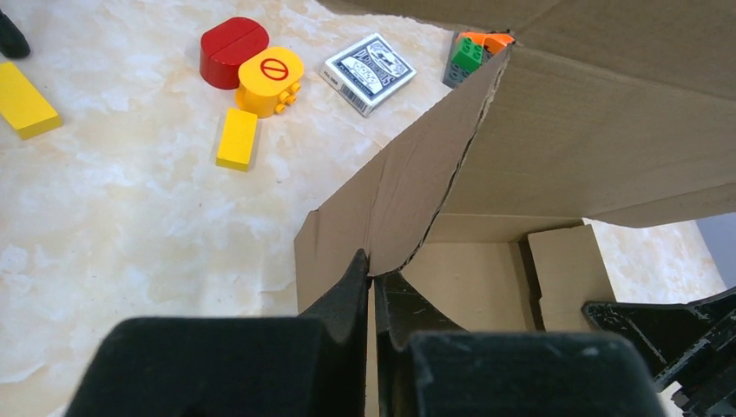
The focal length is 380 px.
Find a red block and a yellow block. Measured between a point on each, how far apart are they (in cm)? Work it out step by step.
Red block: pixel (236, 39), depth ≈ 31.6 cm
Yellow block: pixel (239, 132), depth ≈ 30.2 cm
Difference in the image plane ≈ 8.2 cm
Depth difference = 31.6 − 30.2 = 1.4 cm
Total distance = √(difference in the image plane² + depth difference²) = √(8.2² + 1.4²) = 8.3 cm
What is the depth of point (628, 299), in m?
0.441
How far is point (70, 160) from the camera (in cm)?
25.5
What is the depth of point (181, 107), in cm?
30.4
